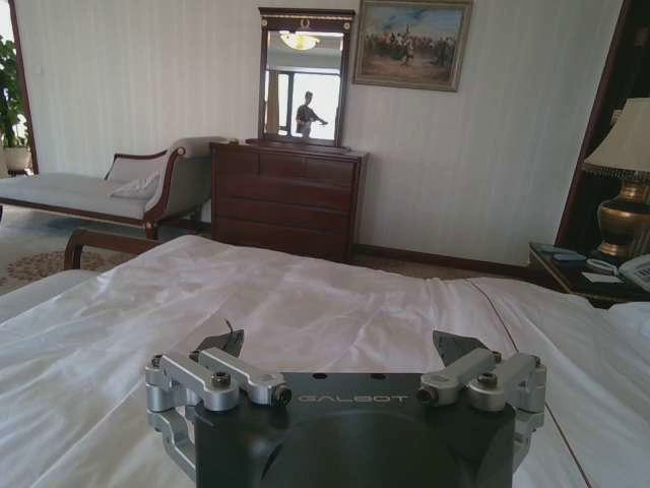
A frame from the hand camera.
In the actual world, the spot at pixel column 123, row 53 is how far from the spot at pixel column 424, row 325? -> 3.6m
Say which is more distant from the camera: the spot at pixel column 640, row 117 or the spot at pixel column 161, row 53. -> The spot at pixel column 161, row 53
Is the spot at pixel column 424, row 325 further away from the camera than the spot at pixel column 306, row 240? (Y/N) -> N
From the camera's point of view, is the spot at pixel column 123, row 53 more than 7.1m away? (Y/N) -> N
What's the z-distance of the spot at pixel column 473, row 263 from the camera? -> 3.4m
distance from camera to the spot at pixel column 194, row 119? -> 3.5m
